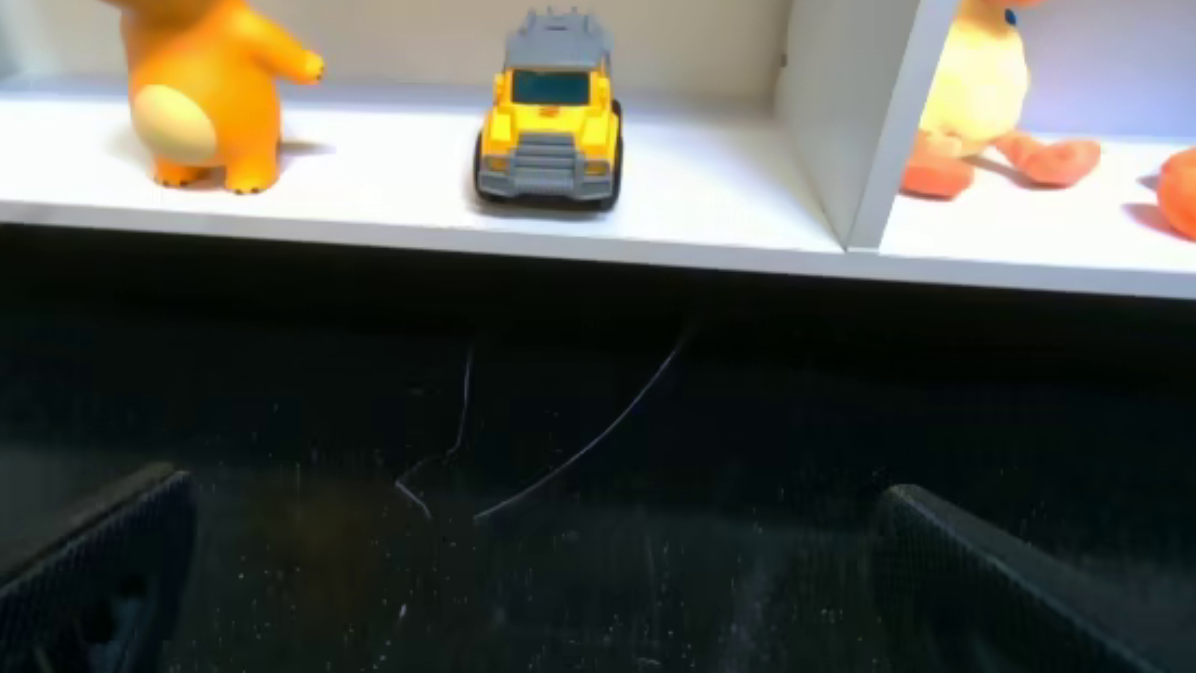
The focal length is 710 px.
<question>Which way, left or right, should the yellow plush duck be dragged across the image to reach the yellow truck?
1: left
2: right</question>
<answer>1</answer>
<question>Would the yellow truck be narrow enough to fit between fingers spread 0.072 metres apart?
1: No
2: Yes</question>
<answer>2</answer>
